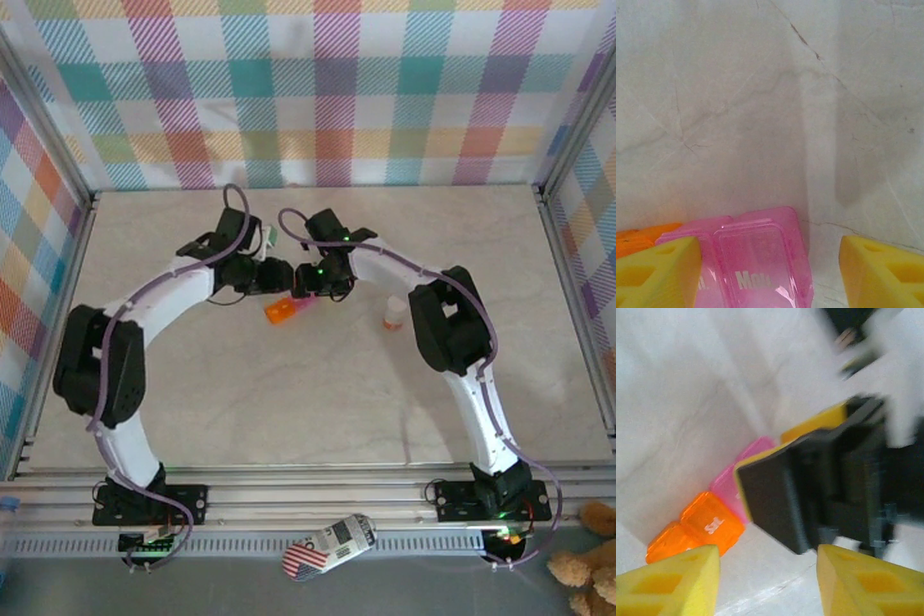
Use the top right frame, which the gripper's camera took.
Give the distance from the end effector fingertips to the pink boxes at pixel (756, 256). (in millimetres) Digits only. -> 7
